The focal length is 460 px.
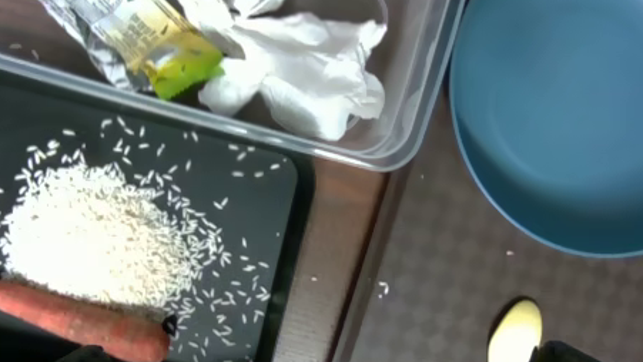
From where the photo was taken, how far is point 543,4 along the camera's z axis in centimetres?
30.5

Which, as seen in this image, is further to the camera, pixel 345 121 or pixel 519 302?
pixel 519 302

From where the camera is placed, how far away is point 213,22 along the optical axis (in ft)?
0.888

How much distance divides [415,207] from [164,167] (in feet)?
0.551

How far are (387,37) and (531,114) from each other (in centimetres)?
11.0

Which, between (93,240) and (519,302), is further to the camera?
(519,302)

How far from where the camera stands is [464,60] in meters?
0.297

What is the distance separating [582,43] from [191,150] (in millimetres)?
267

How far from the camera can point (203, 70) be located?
0.851ft

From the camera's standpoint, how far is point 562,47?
31.1cm

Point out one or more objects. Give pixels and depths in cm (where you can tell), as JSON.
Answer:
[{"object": "yellow-green packet", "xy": [167, 53], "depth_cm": 26.9}, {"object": "black tray", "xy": [285, 233], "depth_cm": 31.0}, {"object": "clear tub", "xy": [421, 76]}]

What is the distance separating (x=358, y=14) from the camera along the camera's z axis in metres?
0.305

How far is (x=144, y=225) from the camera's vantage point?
0.301m

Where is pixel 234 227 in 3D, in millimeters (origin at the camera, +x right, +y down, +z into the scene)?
(-58, 31, 307)

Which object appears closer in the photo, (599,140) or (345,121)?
(345,121)

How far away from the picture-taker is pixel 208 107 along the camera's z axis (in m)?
0.285

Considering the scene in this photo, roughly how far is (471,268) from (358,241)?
0.081m

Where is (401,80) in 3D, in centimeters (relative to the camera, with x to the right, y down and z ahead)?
(4.4, -5.6, 26.1)
